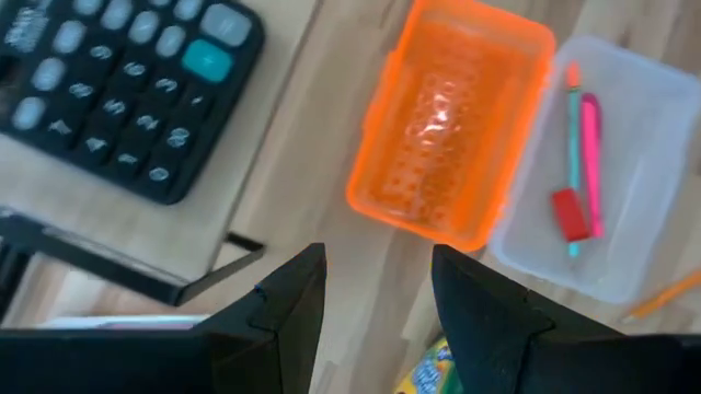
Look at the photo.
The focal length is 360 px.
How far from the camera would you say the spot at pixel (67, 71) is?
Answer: 17.9 cm
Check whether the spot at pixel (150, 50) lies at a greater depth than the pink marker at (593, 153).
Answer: no
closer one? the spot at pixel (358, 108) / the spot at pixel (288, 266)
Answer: the spot at pixel (288, 266)
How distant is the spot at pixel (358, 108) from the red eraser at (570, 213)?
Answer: 22.7 cm
